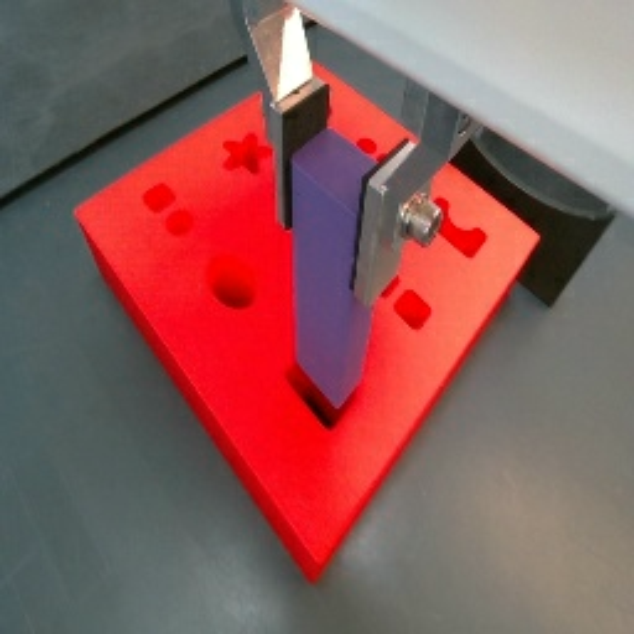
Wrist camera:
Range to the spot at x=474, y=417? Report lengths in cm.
Approximately 25.9 cm.
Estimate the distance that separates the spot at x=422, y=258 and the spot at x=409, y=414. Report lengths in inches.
Approximately 3.4 in.
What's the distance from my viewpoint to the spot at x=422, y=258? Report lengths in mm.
Approximately 255 mm.
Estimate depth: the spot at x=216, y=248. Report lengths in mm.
Approximately 247 mm.
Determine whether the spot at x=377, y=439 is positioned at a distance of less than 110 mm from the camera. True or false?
False.
